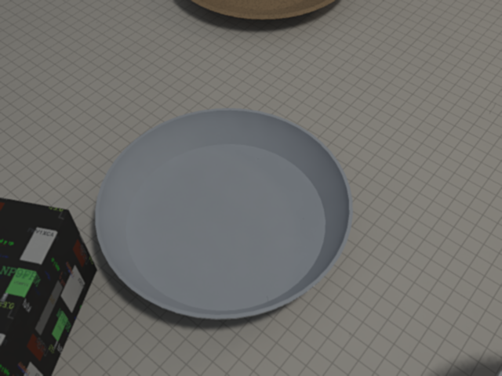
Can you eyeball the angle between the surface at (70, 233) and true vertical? Roughly 0°
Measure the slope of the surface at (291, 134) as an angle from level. Roughly 64°
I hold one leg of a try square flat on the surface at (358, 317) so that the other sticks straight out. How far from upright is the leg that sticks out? Roughly 0°
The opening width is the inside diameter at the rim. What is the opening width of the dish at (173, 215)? Roughly 140 millimeters
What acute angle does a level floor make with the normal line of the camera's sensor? Roughly 53°
